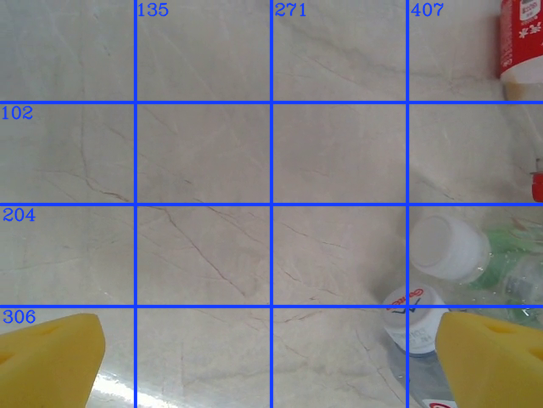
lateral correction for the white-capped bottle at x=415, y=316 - Right by 7.1 cm
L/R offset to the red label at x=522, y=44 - Right by 14.9 cm
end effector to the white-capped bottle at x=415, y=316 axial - 5.2 cm
